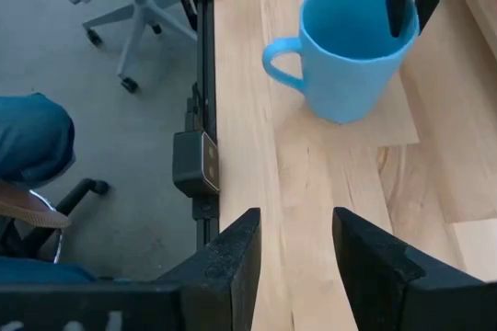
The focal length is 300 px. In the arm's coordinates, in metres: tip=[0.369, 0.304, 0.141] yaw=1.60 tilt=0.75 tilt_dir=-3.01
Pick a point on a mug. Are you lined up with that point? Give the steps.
Mug: at (348, 64)
Spot straight below the gripper: (300, 258)
Error right in the picture ≈ 0.037 m
Error up in the picture ≈ 0.120 m
Picture right, in the arm's axes = (cos(yaw), sin(yaw)) = (cos(1.60), sin(1.60)) = (-0.029, 1.000)
Picture up, in the arm's axes = (-sin(yaw), cos(yaw)) = (-1.000, -0.029)
Move = error right × picture right + error up × picture up = 0.037 × (-0.029, 1.000) + 0.120 × (-1.000, -0.029) = (-0.121, 0.034) m
New position = tip + move = (0.369, 0.304) + (-0.121, 0.034) = (0.248, 0.338) m
Distance to move = √((-0.121)² + 0.034²) = 0.126 m
Lined up (within 0.02 m)? 0.126 ≥ 0.02, so no
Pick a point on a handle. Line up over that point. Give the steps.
Handle: at (269, 62)
Spot straight below the gripper: (300, 258)
Error right in the picture ≈ -0.020 m
Error up in the picture ≈ 0.142 m
Picture right, in the arm's axes = (cos(yaw), sin(yaw)) = (cos(1.60), sin(1.60)) = (-0.029, 1.000)
Picture up, in the arm's axes = (-sin(yaw), cos(yaw)) = (-1.000, -0.029)
Move = error right × picture right + error up × picture up = -0.020 × (-0.029, 1.000) + 0.142 × (-1.000, -0.029) = (-0.141, -0.024) m
New position = tip + move = (0.369, 0.304) + (-0.141, -0.024) = (0.228, 0.280) m
Distance to move = √((-0.141)² + (-0.024)²) = 0.143 m
Lined up to begin with (within 0.02 m)? 0.143 ≥ 0.02, so no
